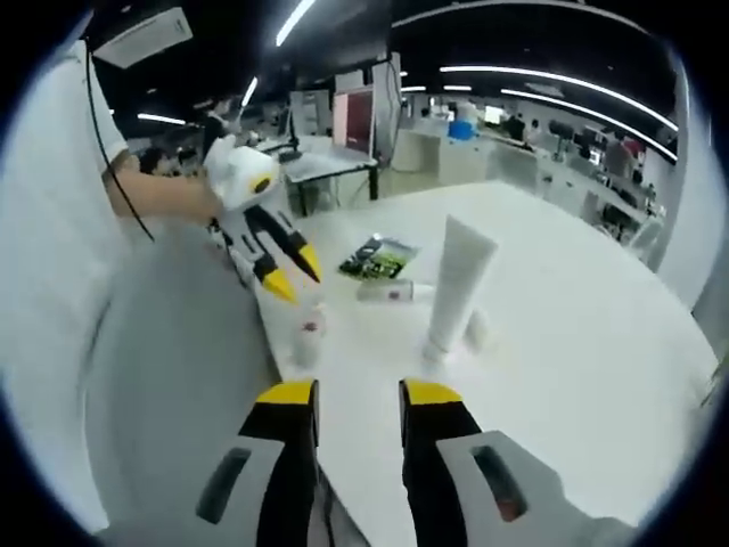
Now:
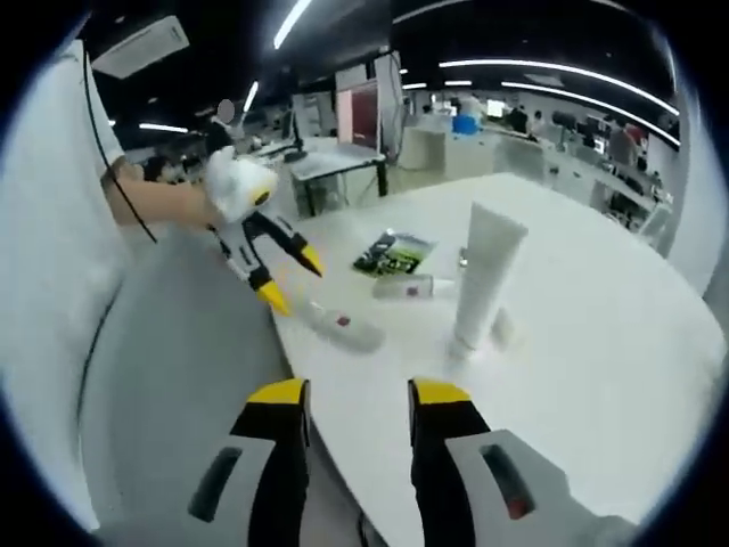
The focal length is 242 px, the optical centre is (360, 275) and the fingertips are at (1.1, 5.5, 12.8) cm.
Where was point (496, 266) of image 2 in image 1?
[468, 276]
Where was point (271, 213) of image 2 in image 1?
[271, 206]
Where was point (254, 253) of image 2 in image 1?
[257, 241]
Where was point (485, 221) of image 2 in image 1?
[458, 235]
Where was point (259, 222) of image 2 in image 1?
[257, 217]
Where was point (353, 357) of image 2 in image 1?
[336, 357]
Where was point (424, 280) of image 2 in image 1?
[404, 285]
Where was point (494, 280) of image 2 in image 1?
[467, 289]
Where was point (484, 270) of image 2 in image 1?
[457, 279]
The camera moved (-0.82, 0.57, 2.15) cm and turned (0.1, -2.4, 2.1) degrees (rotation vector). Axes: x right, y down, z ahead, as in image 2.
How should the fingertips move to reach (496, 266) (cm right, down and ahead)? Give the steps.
In image 1: (468, 276)
Lens distortion: too large to triangulate
Depth by eye ≈ 18.5 cm
Right of the camera ≈ 11.7 cm
Down from the camera ≈ -0.8 cm
From the fingertips = (right, down, depth) − fingertips = (11.7, -0.8, 18.5) − (1.1, 5.5, 12.8) = (10.6, -6.3, 5.7) cm
Between the fingers? no
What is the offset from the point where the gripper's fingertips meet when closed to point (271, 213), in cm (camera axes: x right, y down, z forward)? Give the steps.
In image 1: (271, 206)
Lens distortion: small
Without the rotation = (271, 206) rotated by (-0.1, 2.4, -2.1) degrees = (280, 211)
Shift in x = 280 − 271 = 9 px, too small to triangulate
Depth by eye ≈ 29.6 cm
Right of the camera ≈ -11.6 cm
Down from the camera ≈ -8.2 cm
From the fingertips = (right, down, depth) − fingertips = (-11.6, -8.2, 29.6) − (1.1, 5.5, 12.8) = (-12.7, -13.7, 16.8) cm
Between the fingers? no
